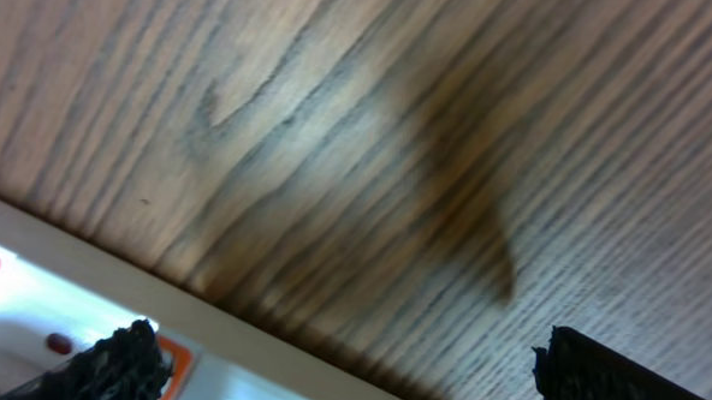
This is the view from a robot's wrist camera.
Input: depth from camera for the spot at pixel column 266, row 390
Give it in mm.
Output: 99 millimetres.
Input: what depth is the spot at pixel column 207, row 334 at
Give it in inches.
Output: 4.1 inches.
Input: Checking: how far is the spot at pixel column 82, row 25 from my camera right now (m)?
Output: 0.104 metres.
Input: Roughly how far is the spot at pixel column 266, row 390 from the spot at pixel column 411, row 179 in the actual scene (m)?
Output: 0.067 metres.
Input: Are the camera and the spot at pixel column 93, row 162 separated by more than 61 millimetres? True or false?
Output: True.
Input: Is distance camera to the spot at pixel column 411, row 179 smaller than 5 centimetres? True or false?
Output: False.
